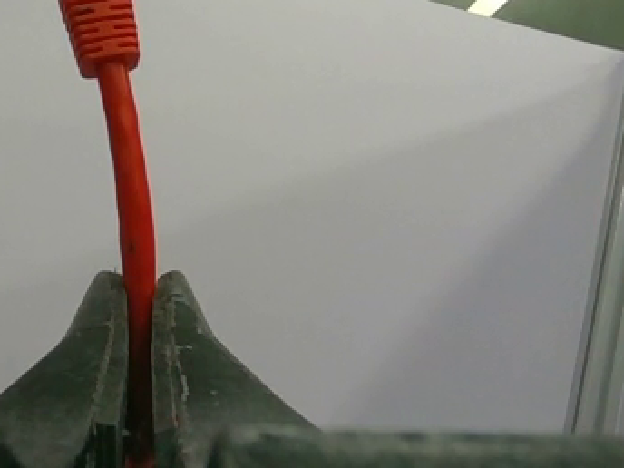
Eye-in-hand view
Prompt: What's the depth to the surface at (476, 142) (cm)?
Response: 84.8 cm

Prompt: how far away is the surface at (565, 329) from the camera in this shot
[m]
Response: 0.839 m

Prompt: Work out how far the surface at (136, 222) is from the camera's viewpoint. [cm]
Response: 12.9 cm

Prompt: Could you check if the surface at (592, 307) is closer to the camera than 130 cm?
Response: yes

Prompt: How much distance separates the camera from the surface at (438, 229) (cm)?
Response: 82.1 cm

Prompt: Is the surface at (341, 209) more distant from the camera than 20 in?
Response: yes

